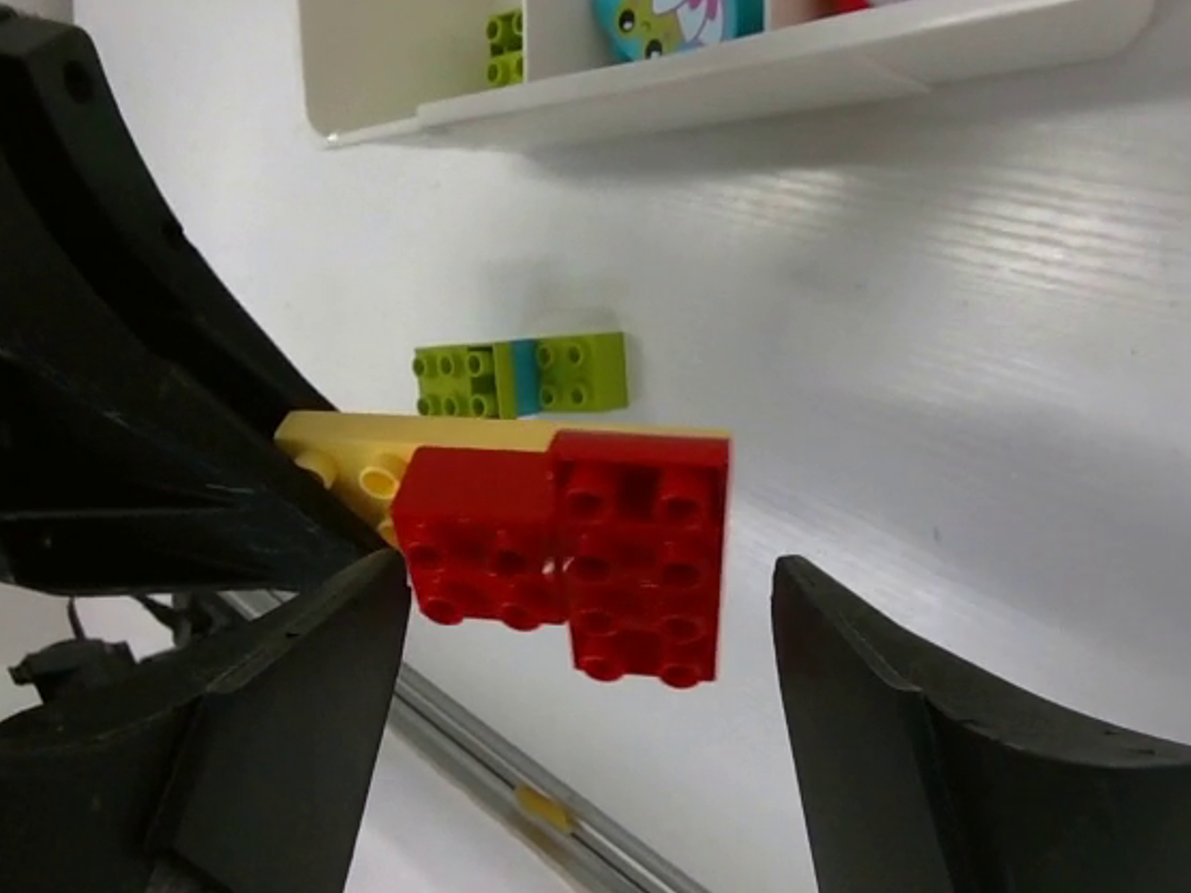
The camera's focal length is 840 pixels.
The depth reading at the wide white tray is 12.5 in.
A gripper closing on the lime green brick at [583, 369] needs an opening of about 1.4 in.
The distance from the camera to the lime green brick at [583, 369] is 13.2 in.
